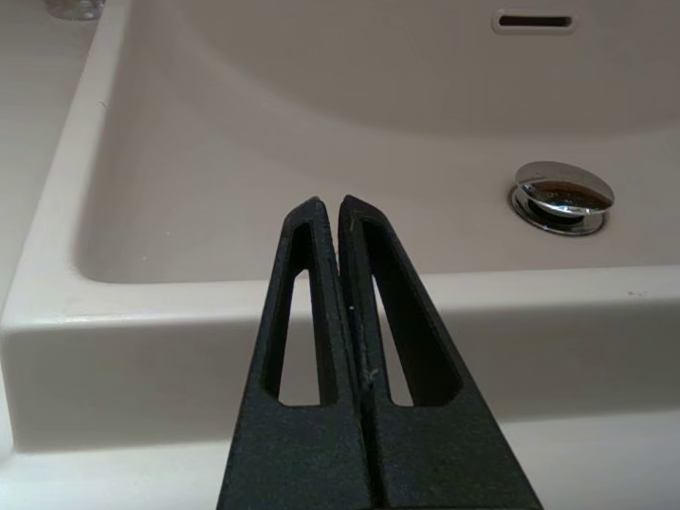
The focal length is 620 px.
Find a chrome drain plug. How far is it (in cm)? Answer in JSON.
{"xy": [561, 197], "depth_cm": 41.1}
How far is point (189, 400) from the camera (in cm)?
18.0
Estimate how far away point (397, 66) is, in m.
0.456
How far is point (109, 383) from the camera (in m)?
0.172
